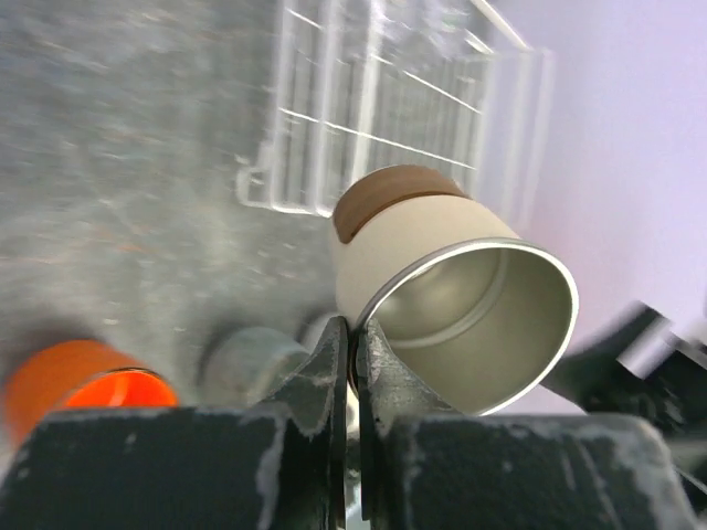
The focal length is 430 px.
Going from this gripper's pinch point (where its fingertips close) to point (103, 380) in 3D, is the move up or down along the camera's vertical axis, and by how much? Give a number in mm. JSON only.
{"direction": "down", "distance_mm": 58}

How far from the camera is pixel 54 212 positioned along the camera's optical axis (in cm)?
29.4

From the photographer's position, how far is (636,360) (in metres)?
0.342

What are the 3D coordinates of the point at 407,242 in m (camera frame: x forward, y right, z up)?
(0.130, 0.014, 0.007)

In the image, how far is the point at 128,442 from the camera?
0.107ft

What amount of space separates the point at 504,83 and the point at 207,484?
0.885 metres

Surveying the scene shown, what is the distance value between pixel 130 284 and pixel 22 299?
2.79 inches

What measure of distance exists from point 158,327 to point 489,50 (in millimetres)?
711

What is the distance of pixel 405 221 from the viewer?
138 millimetres

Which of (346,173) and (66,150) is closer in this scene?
(66,150)

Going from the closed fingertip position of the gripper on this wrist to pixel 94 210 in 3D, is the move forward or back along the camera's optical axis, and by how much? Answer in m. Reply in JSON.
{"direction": "forward", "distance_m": 0.164}

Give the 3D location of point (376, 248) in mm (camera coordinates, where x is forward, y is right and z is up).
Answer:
(137, 5, 5)

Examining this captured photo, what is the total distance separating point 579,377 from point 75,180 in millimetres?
406

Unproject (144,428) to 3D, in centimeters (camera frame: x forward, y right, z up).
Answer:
(3.3, -1.7, -1.3)

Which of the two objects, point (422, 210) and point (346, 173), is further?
point (346, 173)

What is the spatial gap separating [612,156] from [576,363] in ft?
1.667

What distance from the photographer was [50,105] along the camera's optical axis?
0.927ft

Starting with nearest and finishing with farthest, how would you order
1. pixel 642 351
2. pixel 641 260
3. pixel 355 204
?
pixel 355 204 < pixel 642 351 < pixel 641 260

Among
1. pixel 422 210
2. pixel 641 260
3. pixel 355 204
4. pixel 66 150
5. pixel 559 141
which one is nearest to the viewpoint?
pixel 422 210

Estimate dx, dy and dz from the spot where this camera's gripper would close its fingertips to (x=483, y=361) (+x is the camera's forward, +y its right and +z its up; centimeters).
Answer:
(2.5, 5.2, -2.0)

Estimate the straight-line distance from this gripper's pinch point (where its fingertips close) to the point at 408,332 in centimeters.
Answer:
4.5

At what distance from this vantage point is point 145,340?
0.359 metres

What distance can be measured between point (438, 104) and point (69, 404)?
1.951 ft

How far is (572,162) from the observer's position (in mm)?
742

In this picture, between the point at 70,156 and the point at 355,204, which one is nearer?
the point at 355,204

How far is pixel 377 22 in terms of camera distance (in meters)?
0.521

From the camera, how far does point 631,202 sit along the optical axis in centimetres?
69.5
